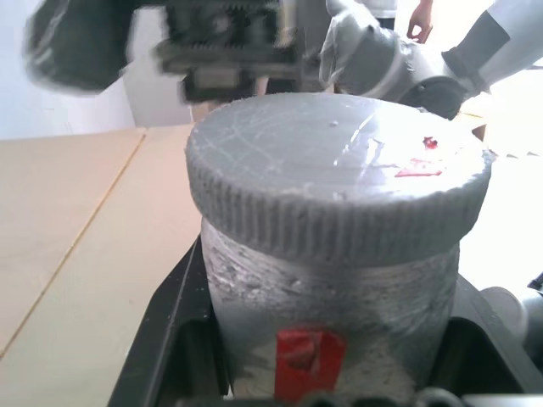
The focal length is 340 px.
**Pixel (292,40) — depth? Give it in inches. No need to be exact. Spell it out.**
Five inches

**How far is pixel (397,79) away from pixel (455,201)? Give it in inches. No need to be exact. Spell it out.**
Nine inches

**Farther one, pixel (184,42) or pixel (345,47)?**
Pixel (345,47)

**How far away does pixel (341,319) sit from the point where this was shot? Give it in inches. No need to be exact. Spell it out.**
Two inches

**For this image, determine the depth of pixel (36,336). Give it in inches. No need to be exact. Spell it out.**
Eleven inches

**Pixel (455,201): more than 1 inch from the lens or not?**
Yes

